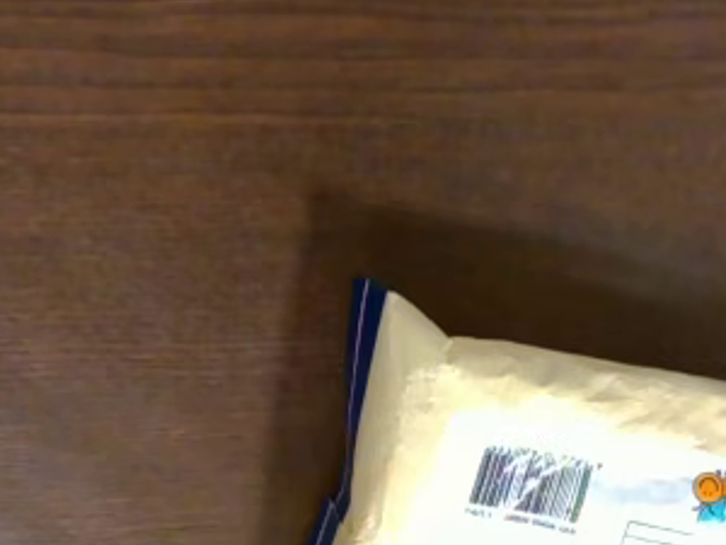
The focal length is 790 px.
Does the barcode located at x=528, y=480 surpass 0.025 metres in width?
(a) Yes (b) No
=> (b) No
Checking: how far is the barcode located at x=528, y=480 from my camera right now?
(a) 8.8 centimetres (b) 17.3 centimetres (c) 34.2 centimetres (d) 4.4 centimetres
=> (b) 17.3 centimetres
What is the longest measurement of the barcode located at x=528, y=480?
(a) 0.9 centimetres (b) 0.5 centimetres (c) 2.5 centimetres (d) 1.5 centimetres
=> (c) 2.5 centimetres
